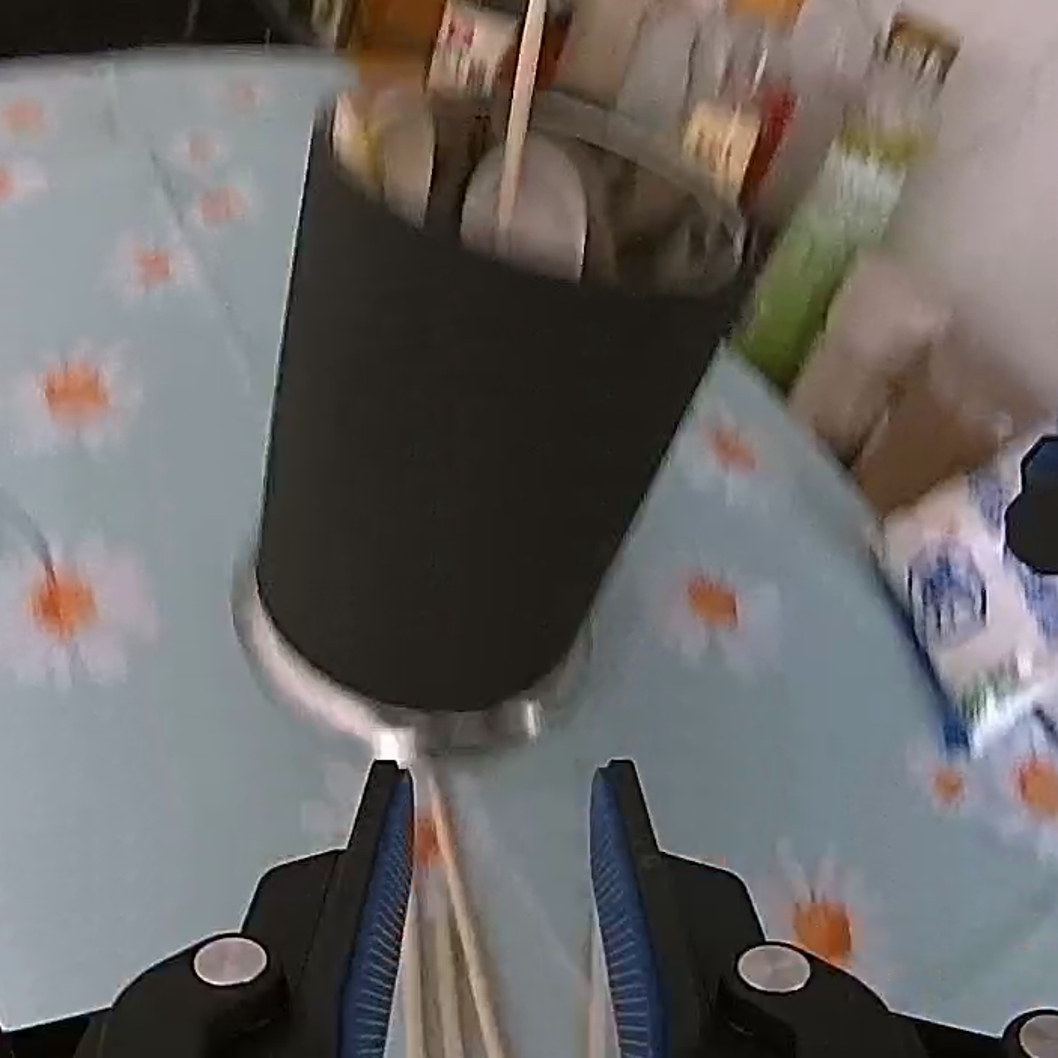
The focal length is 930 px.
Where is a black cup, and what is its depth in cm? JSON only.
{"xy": [473, 420], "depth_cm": 19.0}
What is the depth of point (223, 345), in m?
0.383
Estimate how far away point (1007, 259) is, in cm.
38.6
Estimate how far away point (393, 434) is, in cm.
19.9
